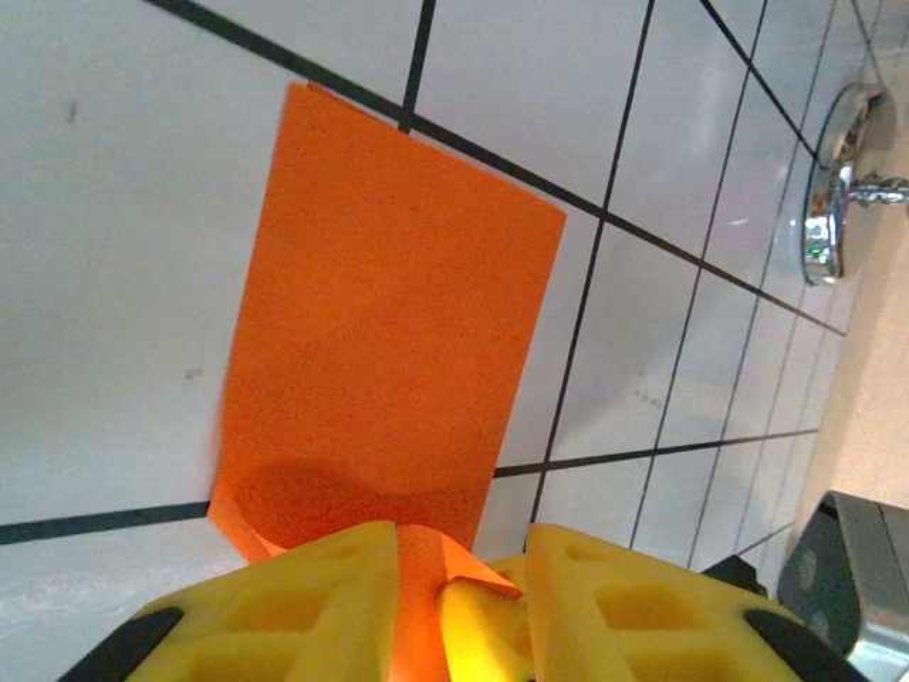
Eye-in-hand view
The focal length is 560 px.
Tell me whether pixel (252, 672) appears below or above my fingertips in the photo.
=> below
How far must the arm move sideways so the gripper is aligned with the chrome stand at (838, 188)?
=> 25.9 cm right
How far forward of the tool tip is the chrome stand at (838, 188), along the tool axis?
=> 31.7 cm
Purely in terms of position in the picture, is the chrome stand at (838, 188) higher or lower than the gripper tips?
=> higher
